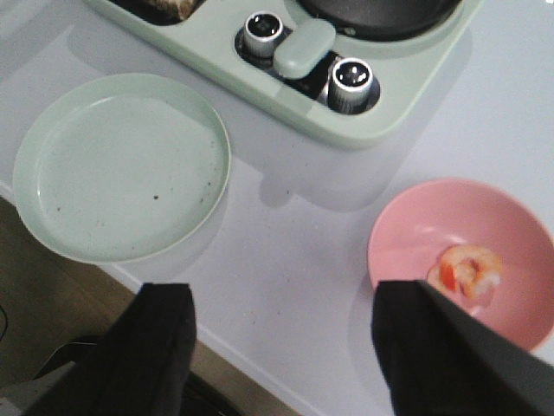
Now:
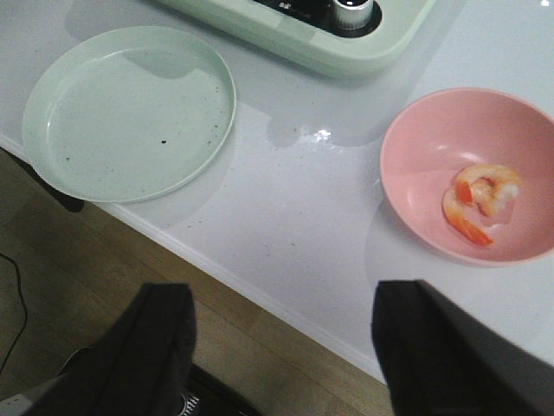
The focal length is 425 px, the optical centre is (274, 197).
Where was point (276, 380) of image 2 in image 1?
hidden
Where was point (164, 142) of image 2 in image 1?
[156, 197]
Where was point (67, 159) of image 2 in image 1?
[58, 209]
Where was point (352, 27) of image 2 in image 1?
[350, 105]
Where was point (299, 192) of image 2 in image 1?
[287, 259]
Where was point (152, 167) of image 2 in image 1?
[144, 224]
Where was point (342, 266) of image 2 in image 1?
[324, 339]
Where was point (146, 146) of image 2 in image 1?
[139, 200]
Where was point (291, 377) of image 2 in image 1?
hidden
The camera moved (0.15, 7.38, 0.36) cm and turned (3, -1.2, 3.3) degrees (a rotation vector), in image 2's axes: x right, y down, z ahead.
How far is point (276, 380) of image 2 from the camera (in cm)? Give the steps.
Same point in image 1: hidden, so can't triangulate
Estimated depth ≈ 101.7 cm
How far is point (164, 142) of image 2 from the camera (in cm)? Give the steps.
Same point in image 1: (156, 197)
Lens distortion: small
Without the rotation = (156, 197) rotated by (-3, 1.2, -3.3) degrees = (166, 226)
Shift in y = 226 − 142 = 84 px
Pixels from centre = 226 − 197 = 29 px
Depth = (focal length × move down − pixels from centre × move ahead) / shift = (425 × 7.38 − 29 × 0.36) / 84 = (3136.5 − 10.44) / 84 = 3126.06 / 84 = 37.2 cm
